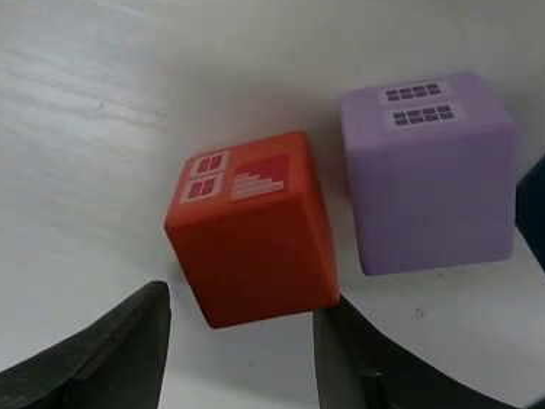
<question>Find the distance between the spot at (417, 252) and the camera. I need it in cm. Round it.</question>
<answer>about 11 centimeters</answer>
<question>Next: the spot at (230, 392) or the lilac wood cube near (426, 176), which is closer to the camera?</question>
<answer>the lilac wood cube near (426, 176)</answer>
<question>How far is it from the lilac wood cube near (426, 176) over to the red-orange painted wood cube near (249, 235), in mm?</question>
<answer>about 35 millimeters</answer>
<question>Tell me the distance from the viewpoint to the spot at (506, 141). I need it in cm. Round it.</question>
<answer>about 10 centimeters</answer>
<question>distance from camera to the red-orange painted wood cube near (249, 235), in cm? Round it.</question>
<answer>about 11 centimeters</answer>
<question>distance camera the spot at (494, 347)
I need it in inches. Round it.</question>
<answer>about 7 inches</answer>
